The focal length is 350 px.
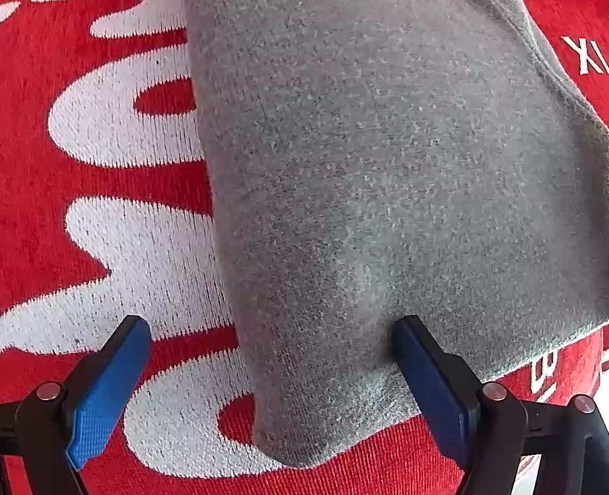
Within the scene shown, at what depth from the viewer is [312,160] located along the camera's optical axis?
0.107 metres

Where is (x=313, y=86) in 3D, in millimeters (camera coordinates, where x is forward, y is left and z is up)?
(109, -4, 54)

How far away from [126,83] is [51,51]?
0.051 m

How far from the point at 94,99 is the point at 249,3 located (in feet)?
0.262

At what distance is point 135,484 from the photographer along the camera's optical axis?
11.2 cm

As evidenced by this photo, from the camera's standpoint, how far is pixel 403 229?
11.7 centimetres

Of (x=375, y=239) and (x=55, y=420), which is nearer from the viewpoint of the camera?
(x=55, y=420)

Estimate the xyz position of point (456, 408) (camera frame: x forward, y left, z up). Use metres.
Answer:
(0.073, -0.037, -0.039)

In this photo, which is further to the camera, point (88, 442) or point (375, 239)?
point (375, 239)

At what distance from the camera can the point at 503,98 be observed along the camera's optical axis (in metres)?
0.141

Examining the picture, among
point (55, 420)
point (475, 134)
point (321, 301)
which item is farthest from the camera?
point (475, 134)

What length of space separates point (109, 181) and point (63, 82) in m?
0.058

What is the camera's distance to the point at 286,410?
10.3cm

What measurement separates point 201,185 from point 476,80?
0.134m

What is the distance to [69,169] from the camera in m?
0.118

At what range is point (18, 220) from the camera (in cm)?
11.0

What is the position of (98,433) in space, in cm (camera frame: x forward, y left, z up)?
(7.1, 5.2, -5.1)

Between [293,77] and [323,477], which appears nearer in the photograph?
[293,77]

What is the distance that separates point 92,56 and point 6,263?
4.06 inches

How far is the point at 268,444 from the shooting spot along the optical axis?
106mm

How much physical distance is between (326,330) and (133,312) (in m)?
0.074

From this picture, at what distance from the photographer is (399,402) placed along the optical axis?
114 millimetres

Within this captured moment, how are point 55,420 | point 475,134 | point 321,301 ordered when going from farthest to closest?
point 475,134
point 321,301
point 55,420
